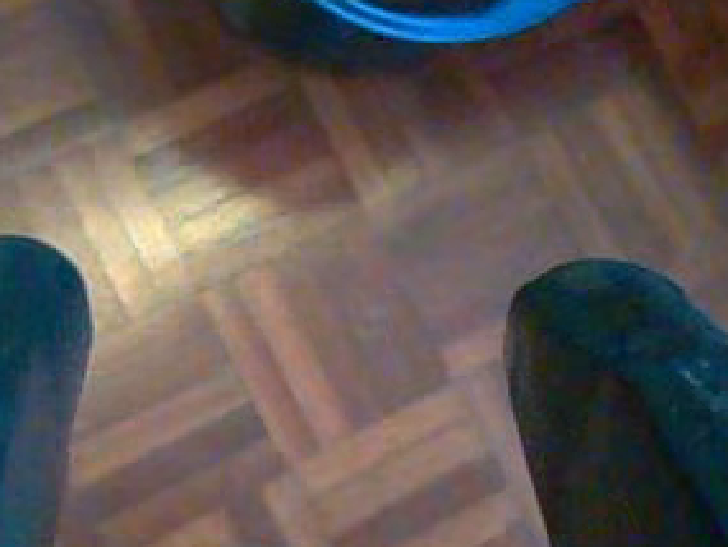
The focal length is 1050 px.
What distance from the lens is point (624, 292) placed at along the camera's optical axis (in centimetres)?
9.3

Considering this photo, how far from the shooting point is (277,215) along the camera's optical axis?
669 mm

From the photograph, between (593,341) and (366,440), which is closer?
(593,341)

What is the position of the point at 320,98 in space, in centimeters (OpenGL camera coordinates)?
(-3.0, 11.4, -68.4)

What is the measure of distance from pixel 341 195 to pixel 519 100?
140mm

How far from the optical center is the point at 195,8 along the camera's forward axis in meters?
0.674

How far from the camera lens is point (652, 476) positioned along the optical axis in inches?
3.03

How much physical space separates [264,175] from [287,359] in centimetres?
11.9

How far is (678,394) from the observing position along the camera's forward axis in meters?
0.077

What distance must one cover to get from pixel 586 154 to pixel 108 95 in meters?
0.319

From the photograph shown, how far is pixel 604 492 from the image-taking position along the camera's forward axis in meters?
0.087

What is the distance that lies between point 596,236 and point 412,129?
141 mm

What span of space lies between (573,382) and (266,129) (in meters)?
0.597

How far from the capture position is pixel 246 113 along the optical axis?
0.673 m

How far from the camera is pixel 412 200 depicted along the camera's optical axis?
2.262ft

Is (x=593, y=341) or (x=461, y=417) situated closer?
(x=593, y=341)

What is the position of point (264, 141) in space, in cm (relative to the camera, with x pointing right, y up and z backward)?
(-6.5, 8.5, -67.3)

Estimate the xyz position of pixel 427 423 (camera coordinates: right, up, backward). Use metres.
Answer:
(0.038, -0.094, -0.673)

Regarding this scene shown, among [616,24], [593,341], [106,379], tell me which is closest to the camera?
[593,341]

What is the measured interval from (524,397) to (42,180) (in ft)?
1.908

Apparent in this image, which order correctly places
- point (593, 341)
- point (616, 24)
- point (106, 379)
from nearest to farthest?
point (593, 341) < point (106, 379) < point (616, 24)

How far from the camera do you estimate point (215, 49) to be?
0.674m
